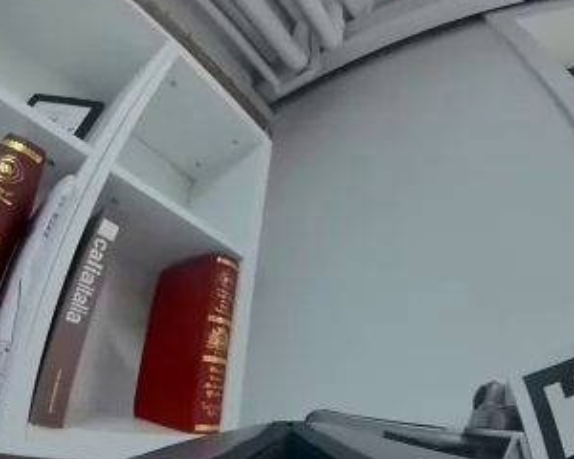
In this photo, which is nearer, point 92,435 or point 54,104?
point 92,435

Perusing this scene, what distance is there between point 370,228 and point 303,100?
851mm

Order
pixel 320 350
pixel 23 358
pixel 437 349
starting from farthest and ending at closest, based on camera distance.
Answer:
pixel 320 350 > pixel 437 349 > pixel 23 358

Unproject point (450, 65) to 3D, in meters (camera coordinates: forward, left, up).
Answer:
(0.953, -0.600, 0.628)

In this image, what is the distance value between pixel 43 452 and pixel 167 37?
0.63 meters

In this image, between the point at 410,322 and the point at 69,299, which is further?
the point at 410,322

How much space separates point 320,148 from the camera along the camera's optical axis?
110.4 cm

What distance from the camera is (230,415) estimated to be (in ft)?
1.20

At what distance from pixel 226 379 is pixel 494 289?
1.893 feet

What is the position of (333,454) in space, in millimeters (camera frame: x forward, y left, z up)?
(72, -15, -69)

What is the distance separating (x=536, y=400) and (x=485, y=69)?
115.2 cm

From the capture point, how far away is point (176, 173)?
0.73 meters

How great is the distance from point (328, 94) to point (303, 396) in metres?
1.22

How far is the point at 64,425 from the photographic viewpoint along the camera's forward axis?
19.3 centimetres

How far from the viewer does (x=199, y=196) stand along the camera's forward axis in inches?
27.85

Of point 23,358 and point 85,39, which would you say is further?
point 85,39

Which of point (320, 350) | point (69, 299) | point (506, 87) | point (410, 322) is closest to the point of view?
point (69, 299)

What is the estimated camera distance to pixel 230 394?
0.38 metres

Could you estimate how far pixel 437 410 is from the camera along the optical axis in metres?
0.48

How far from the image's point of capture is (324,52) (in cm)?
118.8

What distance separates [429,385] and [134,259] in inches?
25.93

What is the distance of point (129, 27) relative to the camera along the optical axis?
0.45 meters

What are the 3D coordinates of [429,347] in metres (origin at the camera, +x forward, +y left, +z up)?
(0.559, -0.316, -0.251)
